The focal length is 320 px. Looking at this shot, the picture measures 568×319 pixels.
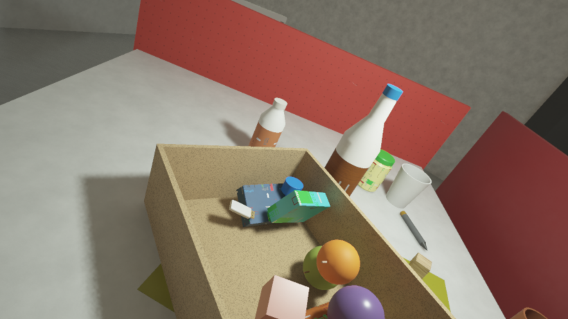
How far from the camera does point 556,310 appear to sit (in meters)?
0.687

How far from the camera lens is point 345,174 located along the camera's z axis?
616mm

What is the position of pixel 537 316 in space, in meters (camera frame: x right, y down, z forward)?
(0.446, 0.277, 0.571)

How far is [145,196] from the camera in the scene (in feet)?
1.705

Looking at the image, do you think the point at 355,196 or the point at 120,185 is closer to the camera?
the point at 120,185

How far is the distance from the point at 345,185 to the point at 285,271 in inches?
8.14

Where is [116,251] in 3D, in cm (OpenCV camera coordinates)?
(-23.5, 12.9, 44.0)

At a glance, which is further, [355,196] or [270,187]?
[355,196]

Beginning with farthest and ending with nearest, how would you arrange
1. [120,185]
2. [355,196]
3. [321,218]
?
[355,196], [321,218], [120,185]

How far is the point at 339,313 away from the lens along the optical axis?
36.4 cm

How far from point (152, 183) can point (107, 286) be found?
0.154 meters

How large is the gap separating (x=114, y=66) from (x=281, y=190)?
2.069 ft

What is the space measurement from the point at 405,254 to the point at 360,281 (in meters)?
0.214

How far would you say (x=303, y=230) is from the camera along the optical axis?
62.6 cm

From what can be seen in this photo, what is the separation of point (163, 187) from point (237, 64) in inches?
27.12

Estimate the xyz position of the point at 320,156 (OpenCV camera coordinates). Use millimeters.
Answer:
(105, -8, 922)

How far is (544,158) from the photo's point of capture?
0.851 m

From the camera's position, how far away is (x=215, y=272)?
470mm

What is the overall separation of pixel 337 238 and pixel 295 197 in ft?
0.399

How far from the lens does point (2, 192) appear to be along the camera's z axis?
1.450ft

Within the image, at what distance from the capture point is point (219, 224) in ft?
1.807

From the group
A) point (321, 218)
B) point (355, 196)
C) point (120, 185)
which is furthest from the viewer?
point (355, 196)
